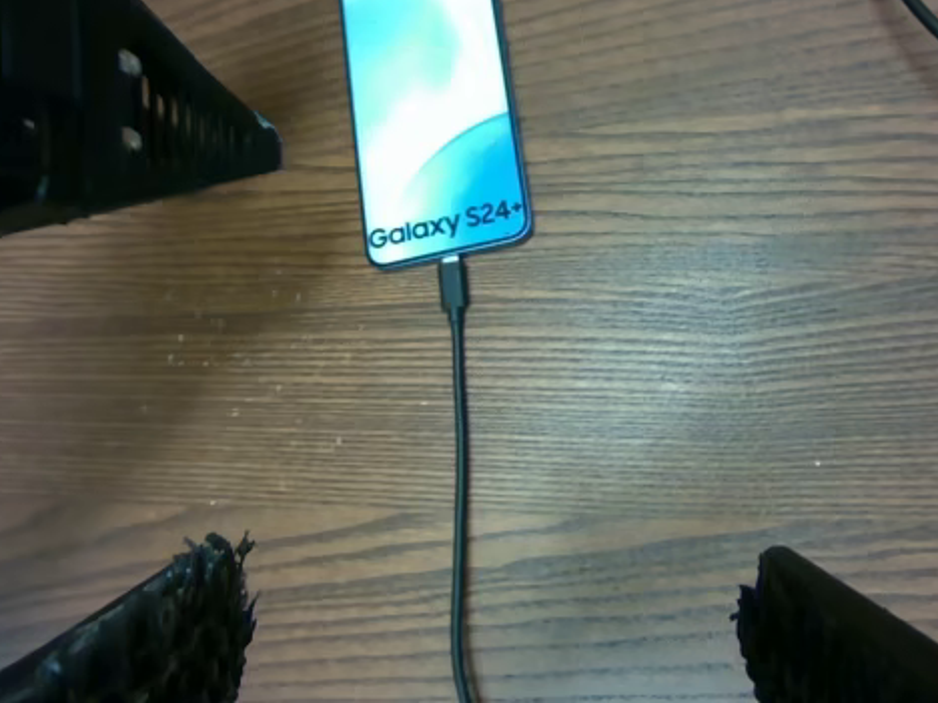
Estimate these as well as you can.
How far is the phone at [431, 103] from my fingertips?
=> About 24.7 centimeters from the phone at [431, 103].
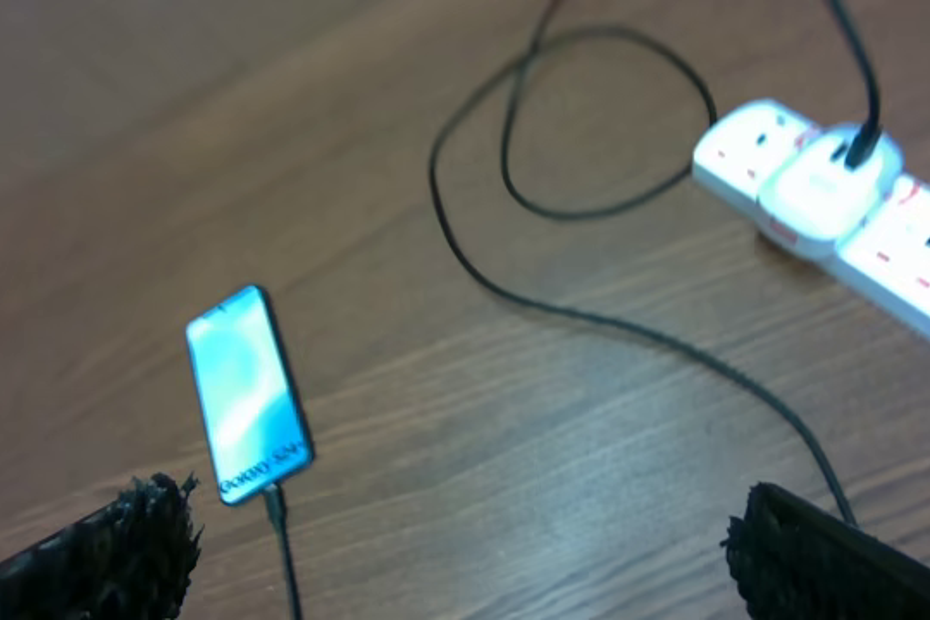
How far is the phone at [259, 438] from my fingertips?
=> About 34.9 centimeters from the phone at [259, 438].
